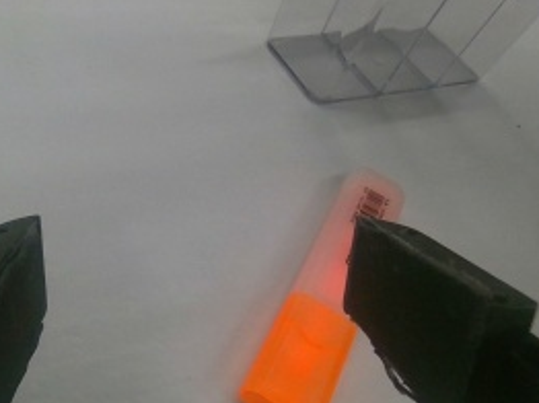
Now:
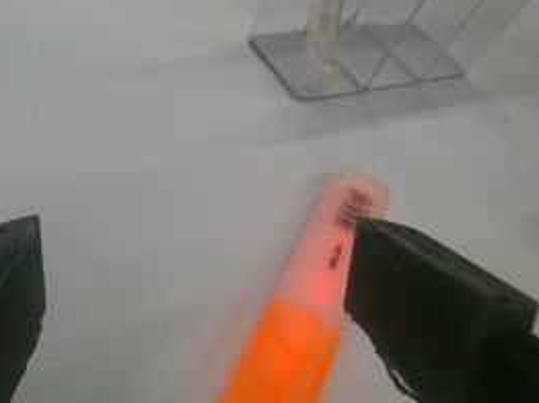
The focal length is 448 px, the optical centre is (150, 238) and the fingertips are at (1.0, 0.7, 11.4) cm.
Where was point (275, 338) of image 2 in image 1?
[294, 329]
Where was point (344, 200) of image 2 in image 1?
[360, 200]
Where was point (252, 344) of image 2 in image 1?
[271, 333]
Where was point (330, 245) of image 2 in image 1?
[346, 242]
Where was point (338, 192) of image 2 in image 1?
[355, 192]
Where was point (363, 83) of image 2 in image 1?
[378, 87]
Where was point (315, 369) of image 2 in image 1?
[333, 357]
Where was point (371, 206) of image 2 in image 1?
[386, 206]
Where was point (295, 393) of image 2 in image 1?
[313, 380]
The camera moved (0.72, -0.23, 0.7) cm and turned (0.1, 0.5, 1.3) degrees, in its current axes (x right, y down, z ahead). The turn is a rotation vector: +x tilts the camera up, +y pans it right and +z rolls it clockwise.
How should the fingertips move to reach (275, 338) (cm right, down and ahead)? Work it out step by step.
Same point in image 1: (294, 329)
Lens distortion: small
Without the rotation = (294, 329) rotated by (-0.1, -0.5, -1.3) degrees = (292, 326)
Parallax in x = 292 - 275 = 17 px
Pixels from centre = 292 - 150 = 142 px
Depth = (focal length * move right - pixels from centre * move ahead) / parallax = (448 * 0.72 - 142 * 0.7) / 17 = (322.56 - 99.4) / 17 = 223.16 / 17 = 13.1 cm
Right of the camera = (x - centre x) * depth / focal length = (275 - 150) * 13.1 / 448 = 3.7 cm
Down from the camera = (y - centre y) * depth / focal length = (338 - 238) * 13.1 / 448 = 2.9 cm
Offset = (right, down, depth) - fingertips = (3.7, 2.9, 13.1) - (1.0, 0.7, 11.4) = (2.7, 2.2, 1.7) cm
Between the fingers? no
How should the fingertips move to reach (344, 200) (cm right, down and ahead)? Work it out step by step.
Same point in image 1: (360, 200)
Lens distortion: small
Without the rotation = (360, 200) rotated by (-0.1, -0.5, -1.3) degrees = (354, 196)
Parallax in x = 354 - 344 = 10 px
Pixels from centre = 354 - 150 = 204 px
Depth = (focal length * move right - pixels from centre * move ahead) / parallax = (448 * 0.72 - 204 * 0.7) / 10 = (322.56 - 142.8) / 10 = 179.76 / 10 = 18.0 cm
Right of the camera = (x - centre x) * depth / focal length = (344 - 150) * 18.0 / 448 = 7.8 cm
Down from the camera = (y - centre y) * depth / focal length = (200 - 238) * 18.0 / 448 = -1.5 cm
Offset = (right, down, depth) - fingertips = (7.8, -1.5, 18.0) - (1.0, 0.7, 11.4) = (6.8, -2.2, 6.6) cm
Between the fingers? no
